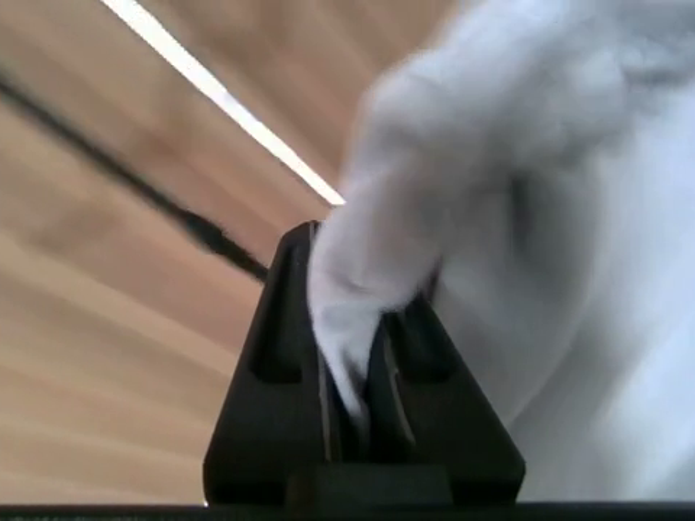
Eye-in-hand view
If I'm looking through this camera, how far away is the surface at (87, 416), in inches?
37.0
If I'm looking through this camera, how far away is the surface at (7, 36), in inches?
21.9
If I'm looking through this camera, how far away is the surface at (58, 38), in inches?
22.8
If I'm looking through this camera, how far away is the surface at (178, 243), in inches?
31.6
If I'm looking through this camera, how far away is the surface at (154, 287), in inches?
32.9
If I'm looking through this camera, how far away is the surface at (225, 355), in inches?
38.7
